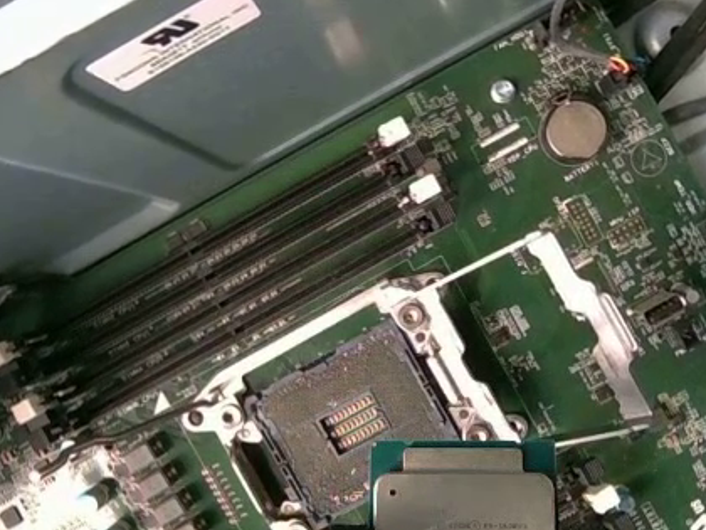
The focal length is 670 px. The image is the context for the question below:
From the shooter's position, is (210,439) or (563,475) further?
(210,439)

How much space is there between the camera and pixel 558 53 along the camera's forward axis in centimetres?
22.1

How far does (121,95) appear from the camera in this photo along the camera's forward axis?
13.3 centimetres

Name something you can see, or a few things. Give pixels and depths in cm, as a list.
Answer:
- case wall (301, 42): 15.2 cm
- cpu cover (594, 325): 21.7 cm

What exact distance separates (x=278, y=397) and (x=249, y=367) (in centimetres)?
1.4

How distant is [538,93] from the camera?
221 millimetres

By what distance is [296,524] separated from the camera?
0.23 metres

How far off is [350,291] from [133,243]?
0.08 meters

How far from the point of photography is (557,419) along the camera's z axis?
0.728ft

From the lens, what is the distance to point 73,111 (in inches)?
5.10

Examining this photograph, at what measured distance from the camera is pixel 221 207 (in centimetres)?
23.3

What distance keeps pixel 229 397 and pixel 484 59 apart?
0.14 m

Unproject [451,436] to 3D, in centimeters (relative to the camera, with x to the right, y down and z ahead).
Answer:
(3.3, 5.8, 22.2)

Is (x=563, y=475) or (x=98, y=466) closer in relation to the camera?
(x=563, y=475)

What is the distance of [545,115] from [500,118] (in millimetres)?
15

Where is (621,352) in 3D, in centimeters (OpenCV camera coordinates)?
(9.1, 3.0, 21.6)

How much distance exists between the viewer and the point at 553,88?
221 millimetres
